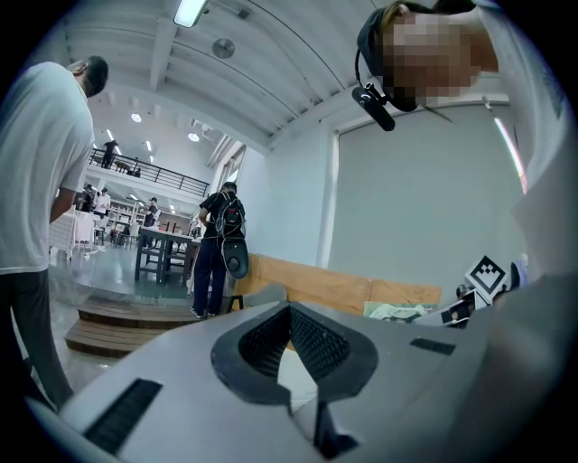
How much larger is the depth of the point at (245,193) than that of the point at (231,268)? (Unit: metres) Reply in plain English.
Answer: That's about 1.05 m.
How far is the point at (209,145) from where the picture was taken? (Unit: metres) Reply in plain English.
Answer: Depth: 5.33 m.
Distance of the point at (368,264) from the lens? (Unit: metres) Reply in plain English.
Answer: Somewhere near 0.95 m.
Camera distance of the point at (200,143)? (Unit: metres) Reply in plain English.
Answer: It's about 5.14 m away.
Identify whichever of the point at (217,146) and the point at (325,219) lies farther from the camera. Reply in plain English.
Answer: I'd go with the point at (217,146).
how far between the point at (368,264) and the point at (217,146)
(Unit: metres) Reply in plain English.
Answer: Around 7.01 m, point to point.
